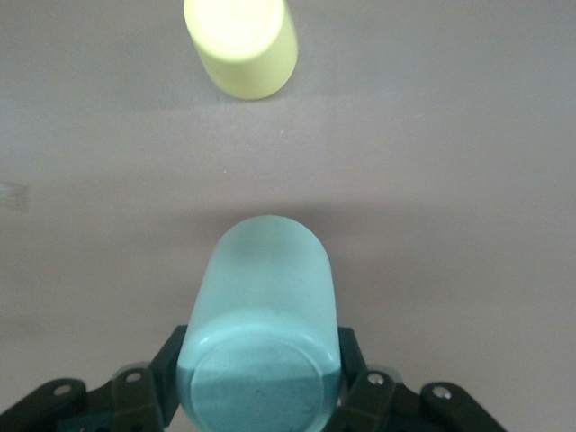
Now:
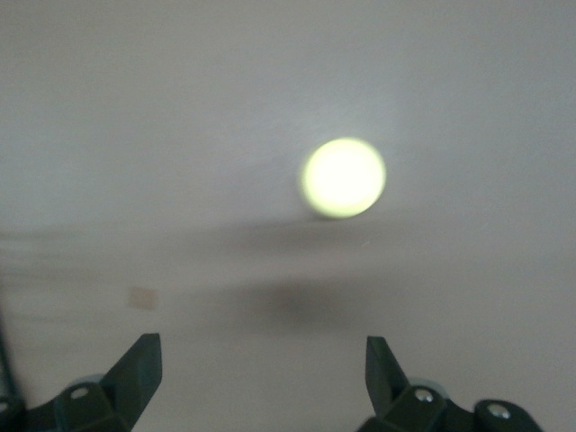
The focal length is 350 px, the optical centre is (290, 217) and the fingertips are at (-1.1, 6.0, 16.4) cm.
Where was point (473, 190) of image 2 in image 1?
[406, 70]
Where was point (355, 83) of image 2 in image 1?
out of view
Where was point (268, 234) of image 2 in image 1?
[166, 117]
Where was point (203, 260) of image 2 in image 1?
[86, 150]
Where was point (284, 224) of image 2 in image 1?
[185, 105]
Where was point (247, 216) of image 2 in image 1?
[140, 94]
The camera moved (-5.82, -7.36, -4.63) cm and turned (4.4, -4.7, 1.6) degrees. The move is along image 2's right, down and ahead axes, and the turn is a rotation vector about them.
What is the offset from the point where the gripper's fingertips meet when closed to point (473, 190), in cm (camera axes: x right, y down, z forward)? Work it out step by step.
In image 1: (406, 70)
Lens distortion: small
Without the rotation = (406, 70) rotated by (-4.4, 4.7, -1.6) degrees = (431, 93)
Parallax in y = 93 − 190 = -97 px
Pixels from centre = 93 − 217 = -124 px
Depth = (focal length × move down − pixels from centre × move ahead) ÷ parallax = (350 × (-7.36) − (-124) × (-4.63)) ÷ (-97) = (-2576 − 574.12) ÷ (-97) = -3150.12 ÷ (-97) = 32.5 cm
Right of the camera ≈ 17.2 cm
Down from the camera ≈ -2.5 cm
From the fingertips = (right, down, depth) − fingertips = (17.2, -2.5, 32.5) − (-1.1, 6.0, 16.4) = (18.3, -8.5, 16.1) cm
Between the fingers? no
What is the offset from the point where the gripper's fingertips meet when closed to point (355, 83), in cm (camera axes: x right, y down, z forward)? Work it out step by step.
In image 1: out of view, so can't triangulate
Estimated depth ≈ 32.2 cm
Right of the camera = (x − centre x) × depth ÷ focal length = (355 − 290) × 32.2 ÷ 350 = 6.0 cm
Down from the camera = (y − centre y) × depth ÷ focal length = (83 − 217) × 32.2 ÷ 350 = -12.3 cm
From the fingertips = (right, down, depth) − fingertips = (6.0, -12.3, 32.2) − (-1.1, 6.0, 16.4) = (7.1, -18.3, 15.8) cm
Between the fingers? no
